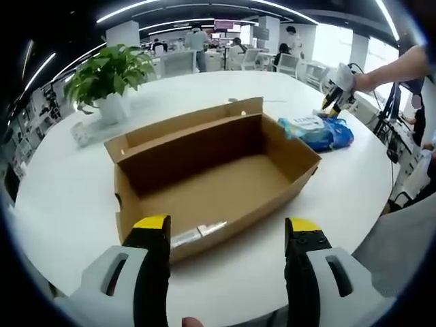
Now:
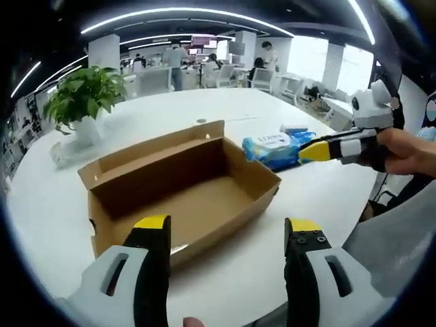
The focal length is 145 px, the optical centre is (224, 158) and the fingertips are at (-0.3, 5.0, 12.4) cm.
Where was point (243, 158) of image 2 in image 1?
[283, 135]
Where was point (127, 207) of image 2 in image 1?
[154, 183]
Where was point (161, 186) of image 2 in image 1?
[193, 162]
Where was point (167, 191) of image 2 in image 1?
[197, 168]
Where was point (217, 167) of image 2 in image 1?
[253, 145]
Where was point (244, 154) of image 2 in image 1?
[284, 131]
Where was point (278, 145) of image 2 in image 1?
[313, 127]
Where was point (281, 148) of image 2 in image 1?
[316, 131]
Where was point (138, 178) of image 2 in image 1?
[168, 153]
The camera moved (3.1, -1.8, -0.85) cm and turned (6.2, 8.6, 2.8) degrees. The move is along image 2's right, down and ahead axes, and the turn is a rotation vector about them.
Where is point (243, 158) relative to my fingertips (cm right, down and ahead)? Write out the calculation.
Match in image 1: (283, 135)
Lens distortion: too large to triangulate
Depth: about 27.6 cm
Right of the camera = (x - centre x) * depth / focal length = (243 - 224) * 27.6 / 145 = 3.6 cm
Down from the camera = (y - centre y) * depth / focal length = (158 - 158) * 27.6 / 145 = 0.0 cm
Offset = (right, down, depth) - fingertips = (3.6, 0.0, 27.6) - (-0.3, 5.0, 12.4) = (3.9, -5.0, 15.2) cm
Would closing now pinch that exact spot? no
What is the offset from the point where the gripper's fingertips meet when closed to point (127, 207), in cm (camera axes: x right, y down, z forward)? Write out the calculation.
Match in image 1: (154, 183)
Lens distortion: too large to triangulate
Depth: about 22.8 cm
Right of the camera: about -19.3 cm
Down from the camera: about 9.8 cm
Offset = (right, down, depth) - fingertips = (-19.3, 9.8, 22.8) - (-0.3, 5.0, 12.4) = (-19.0, 4.8, 10.4) cm
Would closing now pinch that exact spot? no
